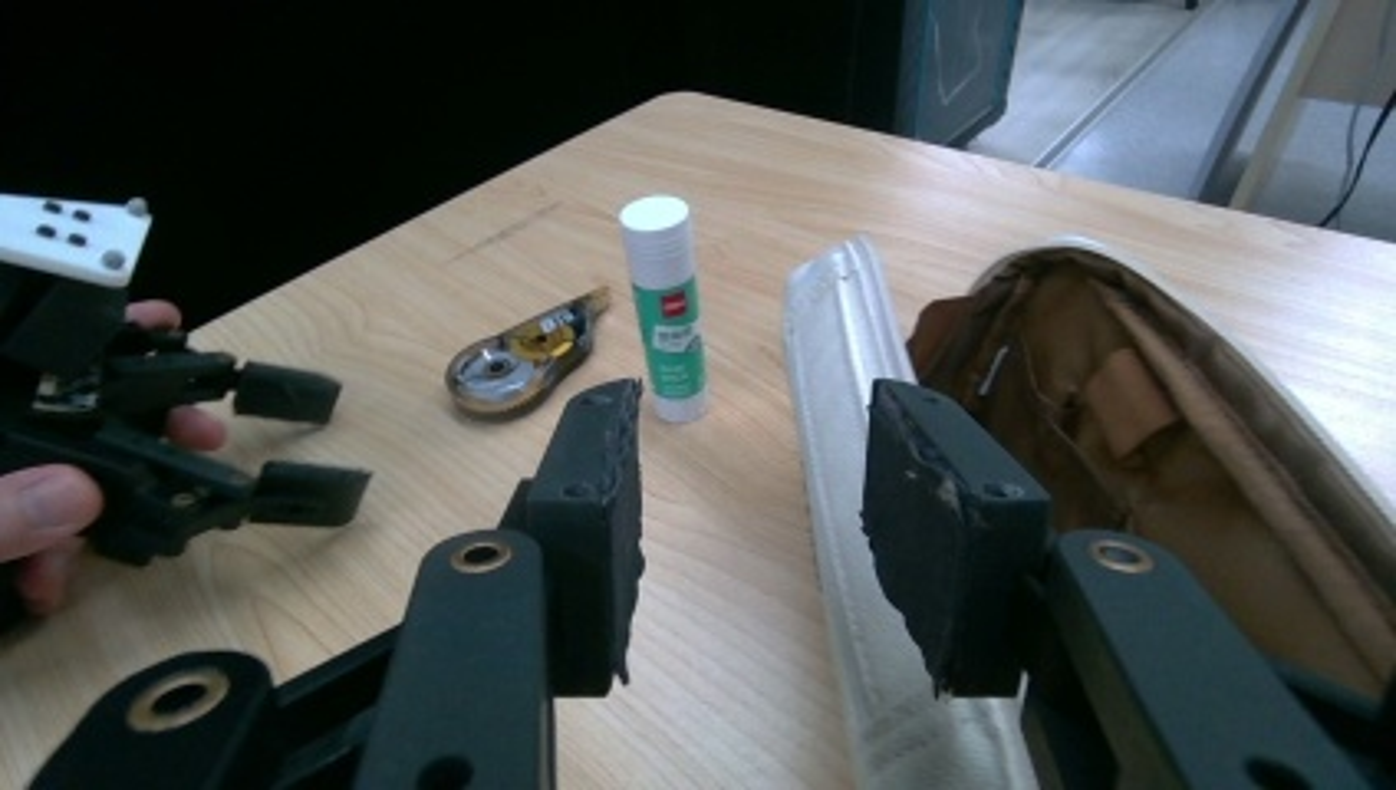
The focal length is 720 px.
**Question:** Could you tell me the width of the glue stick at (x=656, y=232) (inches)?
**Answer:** approximately 1.0 inches

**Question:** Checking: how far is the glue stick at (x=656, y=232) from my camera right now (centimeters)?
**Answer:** approximately 25.2 centimeters

